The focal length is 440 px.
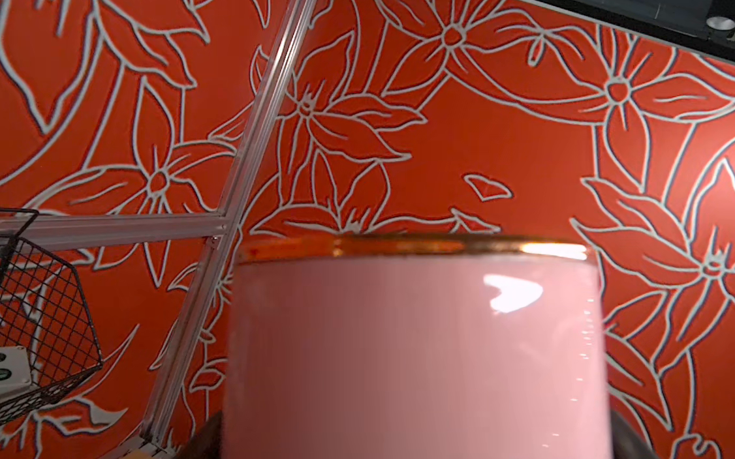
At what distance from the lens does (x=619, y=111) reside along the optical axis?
0.67 metres

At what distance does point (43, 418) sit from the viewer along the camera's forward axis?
691 mm

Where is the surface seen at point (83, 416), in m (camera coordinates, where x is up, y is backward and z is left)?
(-0.265, -0.759, 0.432)

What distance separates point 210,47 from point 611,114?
2.127ft

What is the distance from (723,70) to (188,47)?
0.82 meters

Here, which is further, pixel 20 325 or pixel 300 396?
pixel 20 325

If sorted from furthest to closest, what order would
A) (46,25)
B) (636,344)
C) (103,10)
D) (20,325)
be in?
(636,344)
(20,325)
(103,10)
(46,25)

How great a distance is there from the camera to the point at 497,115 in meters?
0.73

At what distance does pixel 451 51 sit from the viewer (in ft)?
2.46

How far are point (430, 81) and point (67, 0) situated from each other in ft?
1.69

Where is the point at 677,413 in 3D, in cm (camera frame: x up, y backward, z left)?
(-27.0, -67.0, -49.0)

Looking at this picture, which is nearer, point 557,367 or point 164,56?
point 557,367

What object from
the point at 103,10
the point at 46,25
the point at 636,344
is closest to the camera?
the point at 46,25

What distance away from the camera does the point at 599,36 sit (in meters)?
0.67

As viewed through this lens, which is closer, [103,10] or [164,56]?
[103,10]

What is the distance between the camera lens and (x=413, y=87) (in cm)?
77.2

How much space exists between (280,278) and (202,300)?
88.3cm

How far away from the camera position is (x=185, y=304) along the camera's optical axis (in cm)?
88.5

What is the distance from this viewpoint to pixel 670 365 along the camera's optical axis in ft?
2.20

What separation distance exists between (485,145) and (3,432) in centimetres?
77.3

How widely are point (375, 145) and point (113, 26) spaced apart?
1.374 feet

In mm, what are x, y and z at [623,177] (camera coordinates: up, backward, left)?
(80, -675, -420)

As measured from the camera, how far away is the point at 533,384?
0.06m
